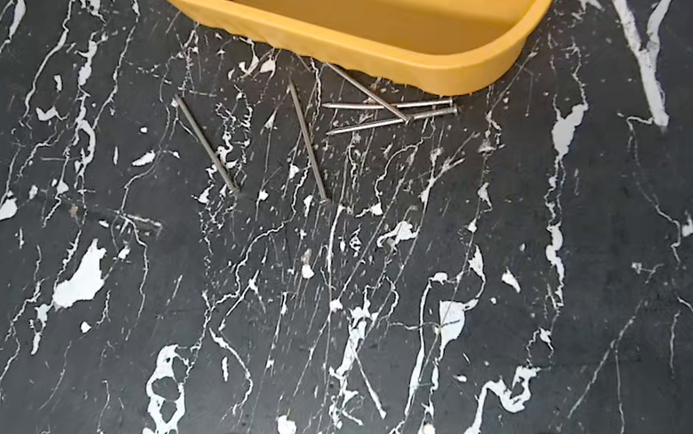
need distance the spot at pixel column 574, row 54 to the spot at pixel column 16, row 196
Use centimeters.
My estimate is 34.8 cm.
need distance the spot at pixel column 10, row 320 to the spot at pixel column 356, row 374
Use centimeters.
My estimate is 21.5 cm.
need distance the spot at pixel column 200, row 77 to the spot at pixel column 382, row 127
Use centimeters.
My estimate is 12.2 cm.
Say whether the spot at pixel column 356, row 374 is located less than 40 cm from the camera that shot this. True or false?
true
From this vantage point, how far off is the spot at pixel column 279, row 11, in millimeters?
Close to 307 mm.
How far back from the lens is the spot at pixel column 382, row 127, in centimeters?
About 28.4 cm.
